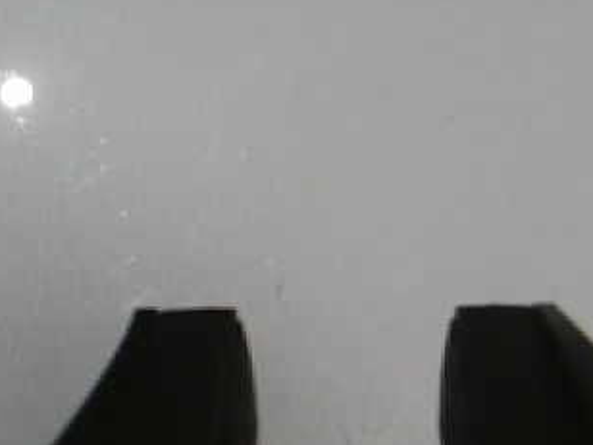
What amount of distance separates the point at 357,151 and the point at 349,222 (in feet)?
0.10

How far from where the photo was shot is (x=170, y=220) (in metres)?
0.37

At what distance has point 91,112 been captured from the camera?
0.39 m

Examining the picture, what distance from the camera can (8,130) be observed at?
0.38m

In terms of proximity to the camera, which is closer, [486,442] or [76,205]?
[486,442]

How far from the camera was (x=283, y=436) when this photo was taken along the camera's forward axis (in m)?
0.34

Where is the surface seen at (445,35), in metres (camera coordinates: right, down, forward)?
(0.067, -0.083, 0.416)

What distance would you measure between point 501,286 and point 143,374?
285mm

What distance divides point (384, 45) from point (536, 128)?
7.5 cm

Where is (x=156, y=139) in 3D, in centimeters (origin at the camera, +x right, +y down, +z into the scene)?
(-5.6, -3.4, 38.4)

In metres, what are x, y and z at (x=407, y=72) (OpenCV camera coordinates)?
(0.048, -0.065, 0.406)

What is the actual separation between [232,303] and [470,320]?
0.25 metres

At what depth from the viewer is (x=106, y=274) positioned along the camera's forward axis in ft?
1.18

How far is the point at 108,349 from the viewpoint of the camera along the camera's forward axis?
1.143 ft

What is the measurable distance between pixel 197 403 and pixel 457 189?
301mm

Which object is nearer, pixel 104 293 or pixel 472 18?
pixel 104 293

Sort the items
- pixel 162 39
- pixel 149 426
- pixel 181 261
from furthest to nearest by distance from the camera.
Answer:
pixel 162 39
pixel 181 261
pixel 149 426

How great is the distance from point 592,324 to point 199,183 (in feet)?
0.53

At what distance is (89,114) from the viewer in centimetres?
38.6

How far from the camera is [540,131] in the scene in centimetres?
39.9

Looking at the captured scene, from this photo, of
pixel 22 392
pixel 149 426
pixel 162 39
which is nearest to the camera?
pixel 149 426

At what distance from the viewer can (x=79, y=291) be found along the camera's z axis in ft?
1.17
